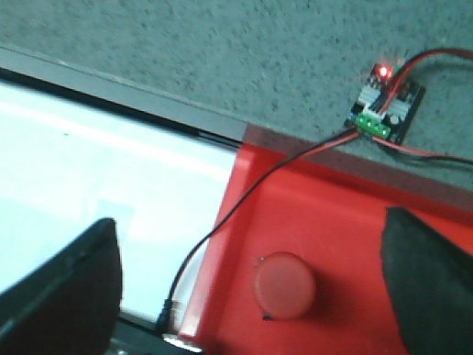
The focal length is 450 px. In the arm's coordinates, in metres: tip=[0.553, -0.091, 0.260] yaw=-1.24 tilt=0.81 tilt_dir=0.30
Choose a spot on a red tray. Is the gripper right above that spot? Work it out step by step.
Red tray: pixel (313, 212)
Spot straight below the gripper: (247, 309)
Offset right in the image ≈ 0.052 m
Offset up in the image ≈ 0.068 m
Image right, in the arm's axes = (cos(yaw), sin(yaw)) = (cos(-1.24), sin(-1.24)) = (0.325, -0.946)
Image up, in the arm's axes = (-sin(yaw), cos(yaw)) = (0.946, 0.325)
Move = offset right × image right + offset up × image up = 0.052 × (0.325, -0.946) + 0.068 × (0.946, 0.325) = (0.081, -0.027) m
Goal = tip + move = (0.553, -0.091) + (0.081, -0.027) = (0.634, -0.118) m
Length of the move = √(0.081² + (-0.027)²) = 0.085 m
Lined up (within 0.02 m)? 0.085 ≥ 0.02, so no
